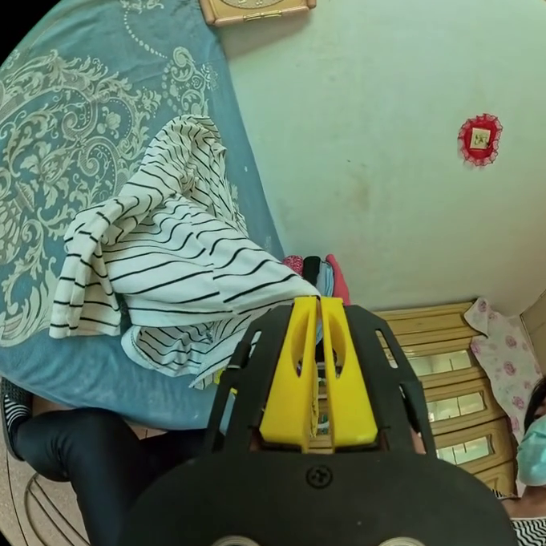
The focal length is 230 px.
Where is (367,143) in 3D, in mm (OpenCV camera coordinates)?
(414, -633, 931)

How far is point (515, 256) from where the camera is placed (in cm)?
118.1

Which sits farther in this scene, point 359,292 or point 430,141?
point 359,292

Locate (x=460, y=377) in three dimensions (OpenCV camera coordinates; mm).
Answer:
(1606, 872, 1356)

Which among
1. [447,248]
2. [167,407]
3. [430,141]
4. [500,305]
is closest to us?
[167,407]

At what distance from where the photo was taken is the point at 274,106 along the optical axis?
2.849 ft

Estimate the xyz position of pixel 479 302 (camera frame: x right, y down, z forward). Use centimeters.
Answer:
(204.6, 22.6, 161.7)

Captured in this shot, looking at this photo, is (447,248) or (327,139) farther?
(447,248)

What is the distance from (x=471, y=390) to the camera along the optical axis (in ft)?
4.09

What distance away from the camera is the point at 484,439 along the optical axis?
92.2 centimetres

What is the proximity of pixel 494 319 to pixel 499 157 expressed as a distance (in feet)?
5.52

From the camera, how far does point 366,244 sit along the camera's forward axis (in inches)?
55.93

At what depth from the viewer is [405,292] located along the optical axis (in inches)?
69.72

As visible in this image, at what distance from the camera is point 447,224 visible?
116.5 cm

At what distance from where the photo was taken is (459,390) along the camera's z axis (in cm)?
128.9

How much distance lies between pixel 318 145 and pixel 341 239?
2.070 ft

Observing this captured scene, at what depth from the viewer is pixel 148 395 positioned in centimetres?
33.7

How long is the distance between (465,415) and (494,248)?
56.02 inches

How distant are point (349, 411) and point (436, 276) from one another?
78.50 inches

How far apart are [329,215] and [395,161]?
1.573 feet

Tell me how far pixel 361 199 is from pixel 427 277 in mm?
987

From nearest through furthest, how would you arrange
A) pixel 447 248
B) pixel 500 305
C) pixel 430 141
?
1. pixel 430 141
2. pixel 447 248
3. pixel 500 305

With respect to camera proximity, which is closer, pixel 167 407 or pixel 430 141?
pixel 167 407
